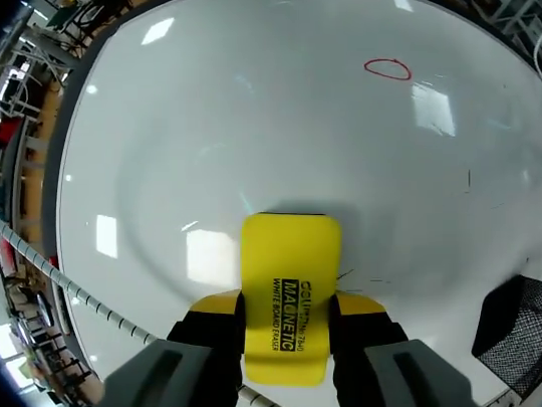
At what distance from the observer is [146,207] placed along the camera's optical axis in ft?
0.475

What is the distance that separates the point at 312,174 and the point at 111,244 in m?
0.182

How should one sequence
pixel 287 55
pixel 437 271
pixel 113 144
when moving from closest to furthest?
pixel 437 271 < pixel 287 55 < pixel 113 144

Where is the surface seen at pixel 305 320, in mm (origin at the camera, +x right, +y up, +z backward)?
(16, -57, -91)

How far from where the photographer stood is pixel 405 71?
4.58 inches

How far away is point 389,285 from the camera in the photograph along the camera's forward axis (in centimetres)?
11.3

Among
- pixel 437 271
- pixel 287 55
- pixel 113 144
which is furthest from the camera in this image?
pixel 113 144

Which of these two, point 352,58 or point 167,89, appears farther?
point 167,89

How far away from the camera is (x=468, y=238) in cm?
10.3

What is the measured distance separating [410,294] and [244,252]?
11.3cm

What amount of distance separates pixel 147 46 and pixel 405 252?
32.0 cm

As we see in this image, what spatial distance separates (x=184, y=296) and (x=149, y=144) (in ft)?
0.400

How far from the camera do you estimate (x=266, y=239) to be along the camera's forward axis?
9.6 cm

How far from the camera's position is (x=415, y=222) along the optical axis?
0.113 m

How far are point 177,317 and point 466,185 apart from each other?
0.242m

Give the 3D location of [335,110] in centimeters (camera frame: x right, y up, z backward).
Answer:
(4.2, 6.2, -12.5)

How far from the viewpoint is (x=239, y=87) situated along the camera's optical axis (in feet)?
0.449

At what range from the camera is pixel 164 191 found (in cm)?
14.2

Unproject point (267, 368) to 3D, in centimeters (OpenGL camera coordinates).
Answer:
(-0.4, -9.0, -9.0)

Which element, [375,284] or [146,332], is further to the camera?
[146,332]

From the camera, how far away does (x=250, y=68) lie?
0.137m

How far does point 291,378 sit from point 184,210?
0.127m

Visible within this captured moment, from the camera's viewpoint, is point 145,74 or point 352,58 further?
point 145,74
